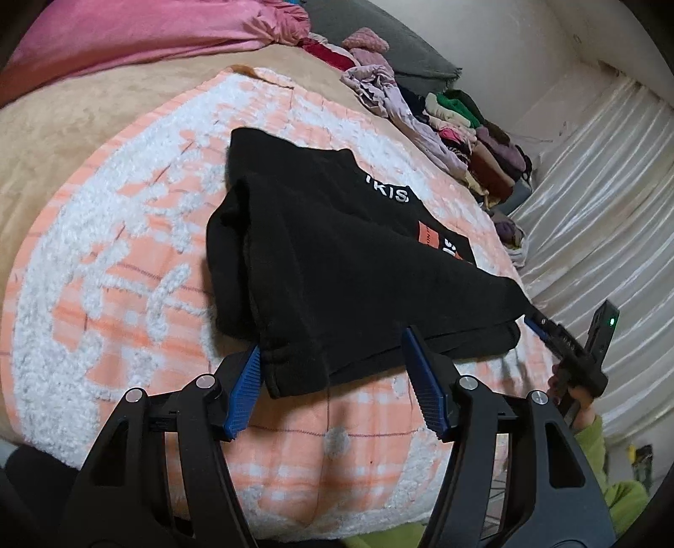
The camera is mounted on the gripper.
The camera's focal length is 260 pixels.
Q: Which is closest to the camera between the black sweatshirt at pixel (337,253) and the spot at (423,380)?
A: the spot at (423,380)
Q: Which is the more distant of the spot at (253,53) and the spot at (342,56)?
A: the spot at (342,56)
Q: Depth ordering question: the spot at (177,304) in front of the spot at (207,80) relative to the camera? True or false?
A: true
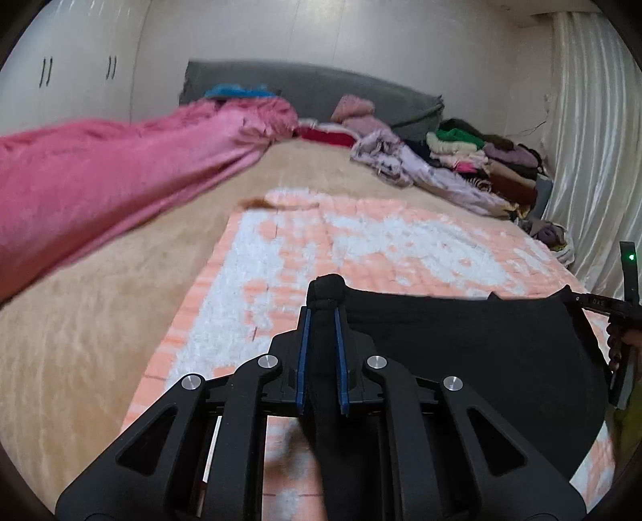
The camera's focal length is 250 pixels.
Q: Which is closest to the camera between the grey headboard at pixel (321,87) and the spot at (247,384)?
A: the spot at (247,384)
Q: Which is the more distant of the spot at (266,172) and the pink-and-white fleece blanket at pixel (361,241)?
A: the spot at (266,172)
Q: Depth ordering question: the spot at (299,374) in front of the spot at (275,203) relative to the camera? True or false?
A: true
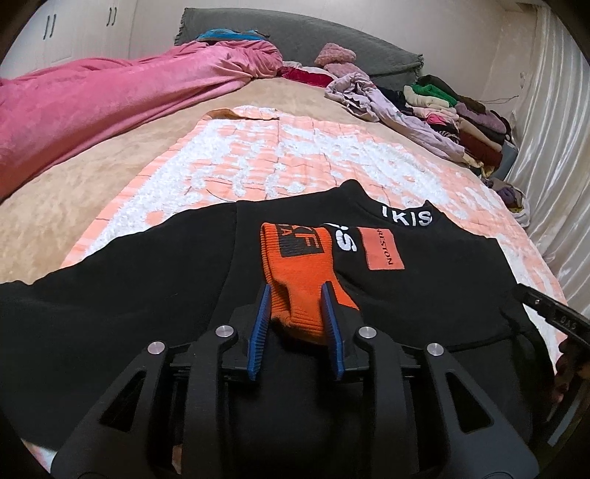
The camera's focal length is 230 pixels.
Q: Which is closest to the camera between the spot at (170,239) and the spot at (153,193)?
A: the spot at (170,239)
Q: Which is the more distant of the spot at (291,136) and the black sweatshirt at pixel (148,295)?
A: the spot at (291,136)
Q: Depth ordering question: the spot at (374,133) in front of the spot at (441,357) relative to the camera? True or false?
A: false
